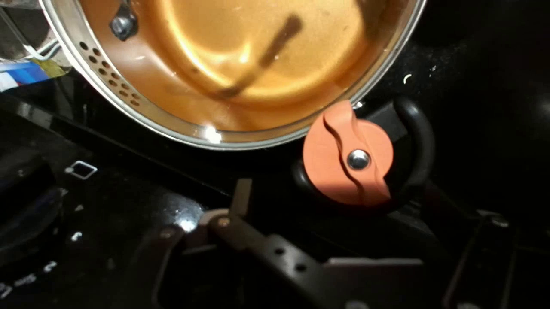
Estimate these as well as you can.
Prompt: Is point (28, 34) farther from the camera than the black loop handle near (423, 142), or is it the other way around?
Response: I think point (28, 34).

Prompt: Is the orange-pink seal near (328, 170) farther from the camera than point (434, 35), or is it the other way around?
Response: I think point (434, 35).

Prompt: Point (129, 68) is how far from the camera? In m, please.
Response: Somewhere near 0.232 metres.

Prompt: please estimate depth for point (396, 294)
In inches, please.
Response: Close to 3.3 inches.

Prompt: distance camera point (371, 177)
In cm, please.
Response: 17.5 centimetres or so.

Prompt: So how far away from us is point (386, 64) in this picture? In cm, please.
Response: It's roughly 17.4 centimetres from the lens.

